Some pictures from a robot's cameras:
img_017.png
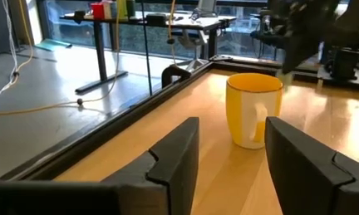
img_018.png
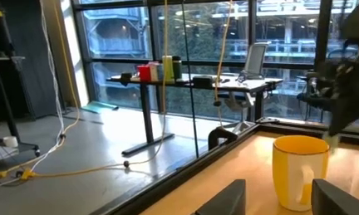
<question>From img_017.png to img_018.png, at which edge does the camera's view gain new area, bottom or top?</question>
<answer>top</answer>
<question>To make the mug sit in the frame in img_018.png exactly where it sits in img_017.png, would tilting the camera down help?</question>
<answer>yes</answer>
